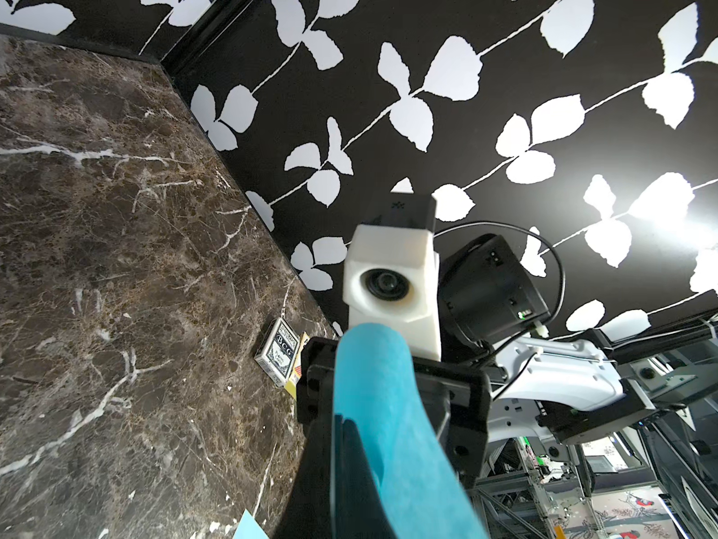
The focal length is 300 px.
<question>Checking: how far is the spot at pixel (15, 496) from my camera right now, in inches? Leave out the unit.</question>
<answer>8.1</answer>
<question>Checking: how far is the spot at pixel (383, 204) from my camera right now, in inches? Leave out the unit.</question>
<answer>4.9</answer>
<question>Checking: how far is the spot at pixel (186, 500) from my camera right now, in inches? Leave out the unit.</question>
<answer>12.1</answer>
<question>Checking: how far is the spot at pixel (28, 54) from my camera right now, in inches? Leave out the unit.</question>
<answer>13.1</answer>
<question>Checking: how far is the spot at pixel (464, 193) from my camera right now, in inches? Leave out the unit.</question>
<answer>26.1</answer>
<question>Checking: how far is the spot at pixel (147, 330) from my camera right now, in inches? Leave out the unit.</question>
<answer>13.3</answer>
